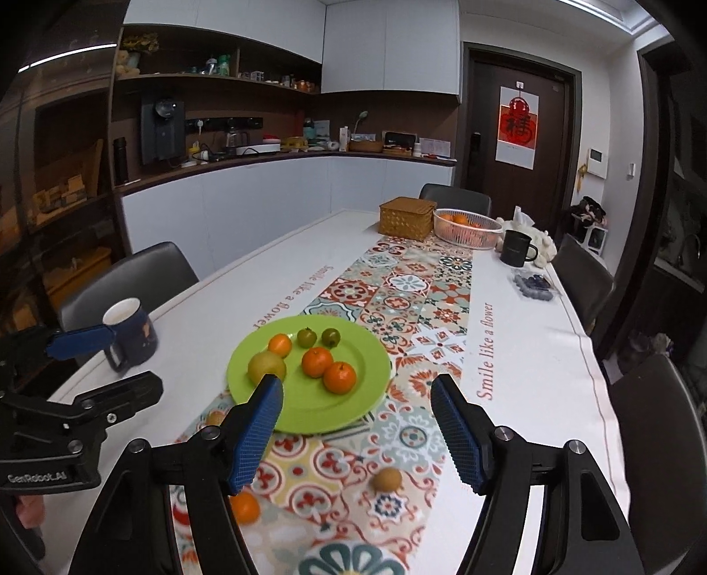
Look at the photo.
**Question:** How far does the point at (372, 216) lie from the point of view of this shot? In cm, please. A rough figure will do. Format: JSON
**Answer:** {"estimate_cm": 111}

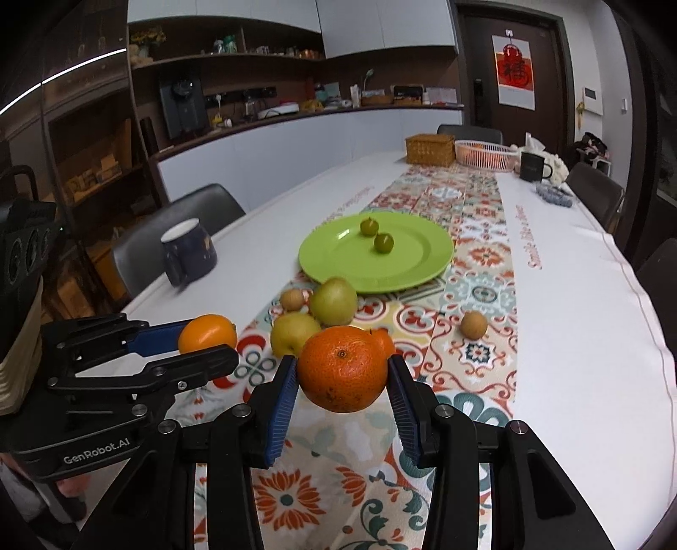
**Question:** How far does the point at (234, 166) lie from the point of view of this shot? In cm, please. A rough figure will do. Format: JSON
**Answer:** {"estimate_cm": 105}

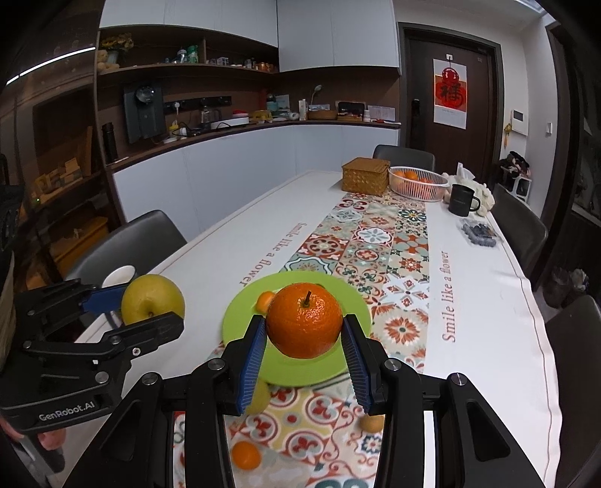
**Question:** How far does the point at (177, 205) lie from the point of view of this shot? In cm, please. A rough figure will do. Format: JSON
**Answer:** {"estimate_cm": 102}

